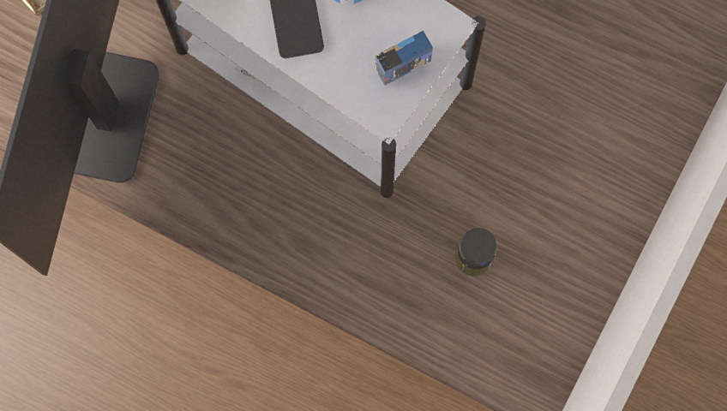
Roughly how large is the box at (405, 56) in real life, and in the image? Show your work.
Physical size ≈ 8.9 cm
Endpoints: (376, 72), (430, 43)
Size in pixels = √((430 - 376)² + (72 - 43)²) = 61 px
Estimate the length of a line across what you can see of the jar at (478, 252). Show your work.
Physical size ≈ 5.8 cm
Endpoints: (459, 245), (493, 258)
Size in pixels = √((493 - 459)² + (258 - 245)²) = 36 px
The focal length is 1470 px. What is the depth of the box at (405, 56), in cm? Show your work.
Depth = focal length × physical size / size in pixels = 1470 × 8.9 / 61 = 214.5 cm
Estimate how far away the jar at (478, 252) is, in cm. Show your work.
Depth = focal length × physical size / size in pixels = 1470 × 5.8 / 36 = 236.8 cm
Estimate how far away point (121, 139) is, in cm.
249.1
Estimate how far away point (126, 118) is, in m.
2.499
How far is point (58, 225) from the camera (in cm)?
238.0
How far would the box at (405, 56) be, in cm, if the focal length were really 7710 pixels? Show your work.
Depth = focal length × physical size / size in pixels = 7710 × 8.9 / 61 = 1124.9 cm
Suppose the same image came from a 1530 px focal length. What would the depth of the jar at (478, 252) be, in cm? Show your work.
Depth = focal length × physical size / size in pixels = 1530 × 5.8 / 36 = 246.5 cm
